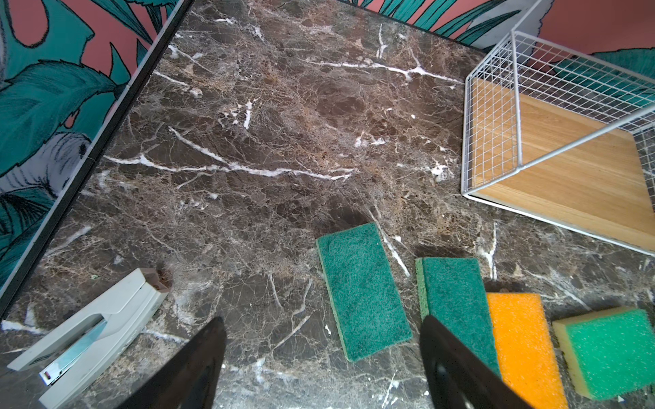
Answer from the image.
distance from the spot at (284, 356) to the spot at (154, 152) (cm):
25.6
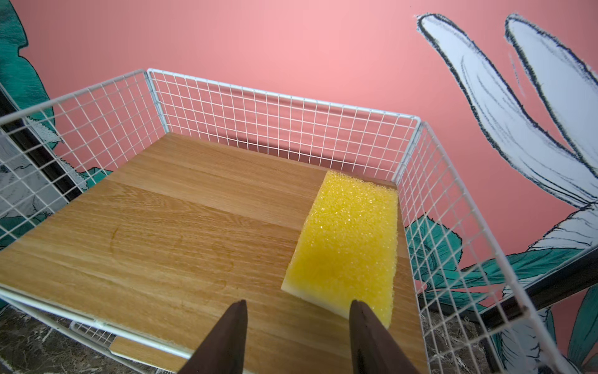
distance from the spot at (261, 290) to the spot at (356, 87) (cm):
29.4
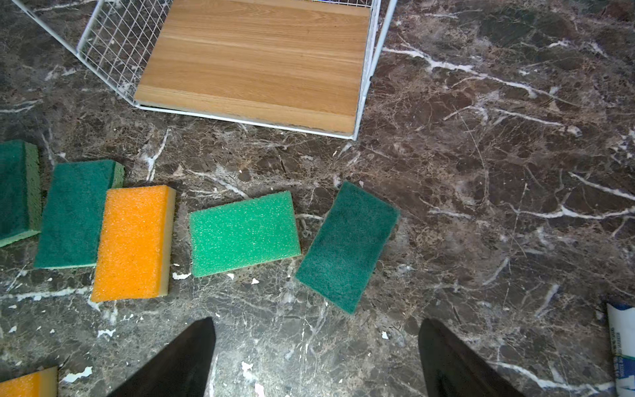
distance from the spot at (507, 107) to the spot at (448, 354) (cm):
34.4
